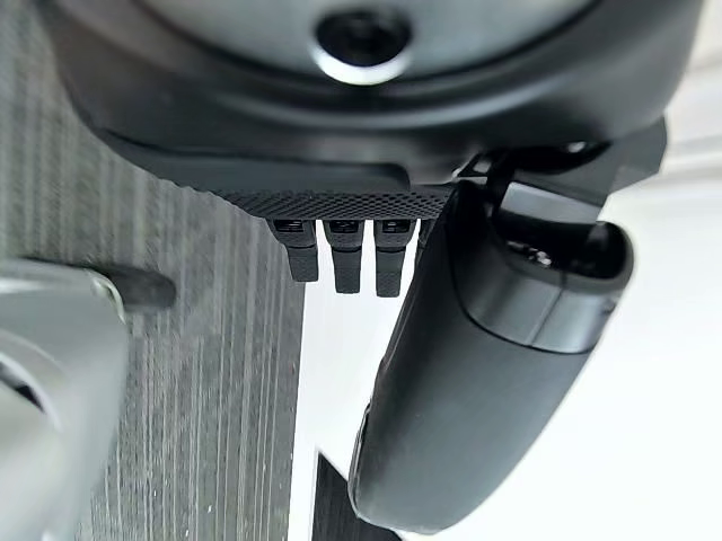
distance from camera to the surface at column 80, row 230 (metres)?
roughly 0.455 m
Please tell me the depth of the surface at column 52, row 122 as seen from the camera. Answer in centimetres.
roughly 42.3 cm
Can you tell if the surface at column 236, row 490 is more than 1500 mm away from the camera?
no
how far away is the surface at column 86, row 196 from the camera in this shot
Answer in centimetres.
roughly 45.3 cm
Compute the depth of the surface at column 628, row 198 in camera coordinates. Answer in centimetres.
roughly 21.3 cm
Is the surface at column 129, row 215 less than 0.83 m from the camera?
yes
